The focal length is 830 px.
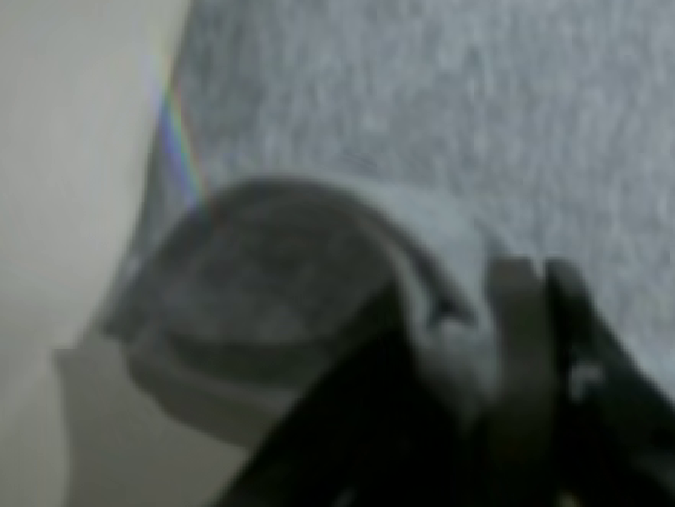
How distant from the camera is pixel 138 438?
0.538 ft

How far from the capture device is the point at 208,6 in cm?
19.2

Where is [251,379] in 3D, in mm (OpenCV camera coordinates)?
(-14, 23, 151)

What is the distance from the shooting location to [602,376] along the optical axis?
0.088 metres

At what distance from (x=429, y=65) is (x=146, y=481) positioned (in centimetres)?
10.8

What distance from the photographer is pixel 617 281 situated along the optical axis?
0.185m

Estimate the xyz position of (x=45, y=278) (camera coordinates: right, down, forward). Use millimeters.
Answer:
(-55, 5, 174)

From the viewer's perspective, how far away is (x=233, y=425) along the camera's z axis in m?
0.154

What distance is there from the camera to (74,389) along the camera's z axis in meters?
0.169

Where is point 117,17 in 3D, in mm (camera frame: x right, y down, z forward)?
(-44, -49, 189)

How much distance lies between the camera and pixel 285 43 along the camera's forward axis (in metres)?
0.192

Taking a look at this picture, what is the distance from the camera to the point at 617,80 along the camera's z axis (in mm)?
199

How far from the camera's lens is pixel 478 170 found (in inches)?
7.46
